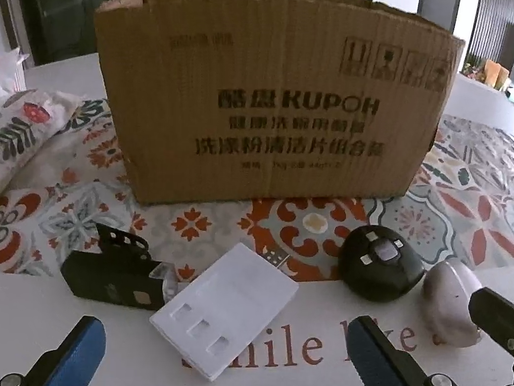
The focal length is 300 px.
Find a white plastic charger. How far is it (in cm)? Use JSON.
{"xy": [210, 322], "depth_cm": 15.8}
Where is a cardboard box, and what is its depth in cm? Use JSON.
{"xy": [241, 90], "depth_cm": 16.2}
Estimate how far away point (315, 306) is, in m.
0.179
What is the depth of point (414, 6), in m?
0.999
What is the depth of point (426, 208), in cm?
23.2
